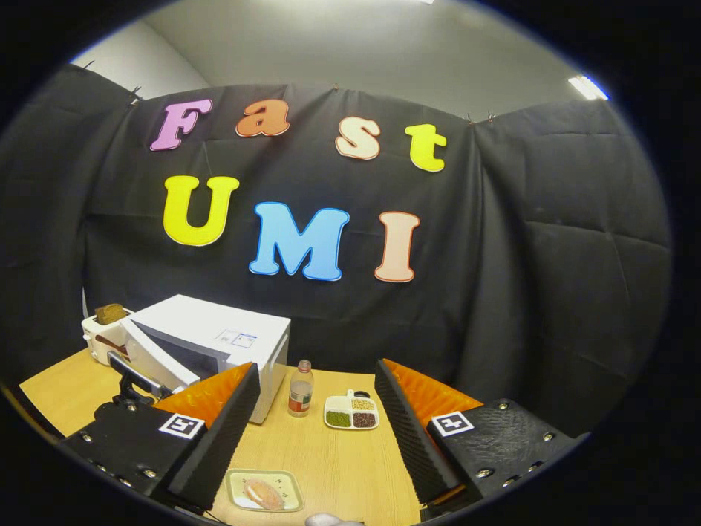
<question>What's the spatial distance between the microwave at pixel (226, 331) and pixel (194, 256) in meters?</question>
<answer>~0.451 metres</answer>
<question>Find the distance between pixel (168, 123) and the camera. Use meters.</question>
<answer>About 0.657 metres.</answer>
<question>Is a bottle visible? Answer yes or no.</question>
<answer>Yes.</answer>
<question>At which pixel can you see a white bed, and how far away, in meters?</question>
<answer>The camera can't see the white bed from here.</answer>
